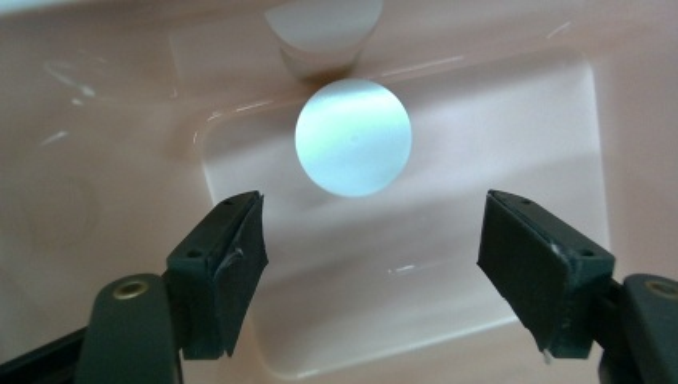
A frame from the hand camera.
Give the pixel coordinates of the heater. not found
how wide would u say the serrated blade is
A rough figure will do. not in frame
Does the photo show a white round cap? yes
